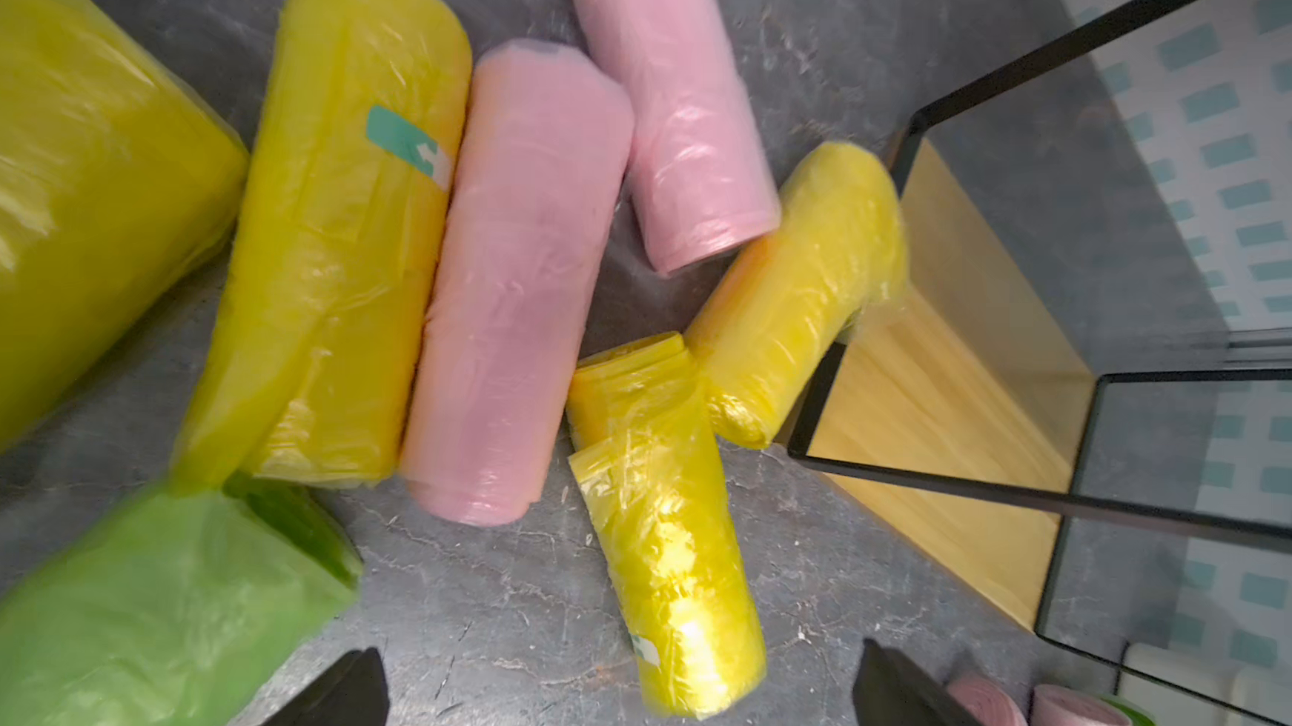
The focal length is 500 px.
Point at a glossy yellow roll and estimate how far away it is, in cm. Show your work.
Pixel: (831, 262)
Endpoints: (739, 257), (843, 327)
Apparent size = √((843 − 739)² + (327 − 257)²) = 125 px
Actual size ≈ 5.4 cm
Distance from the camera = focal length × actual size ÷ apparent size = 500 × 5.4 ÷ 125 = 21.6 cm
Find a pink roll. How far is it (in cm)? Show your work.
Pixel: (544, 151)
Endpoints: (471, 524), (564, 47)
Apparent size = √((564 − 471)² + (524 − 47)²) = 486 px
Actual size ≈ 14.5 cm
Distance from the camera = focal length × actual size ÷ apparent size = 500 × 14.5 ÷ 486 = 14.9 cm
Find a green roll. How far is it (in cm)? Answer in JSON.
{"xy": [70, 707], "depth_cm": 10.5}
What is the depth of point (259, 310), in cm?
12.2
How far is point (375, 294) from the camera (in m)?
0.14
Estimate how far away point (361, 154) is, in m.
0.13
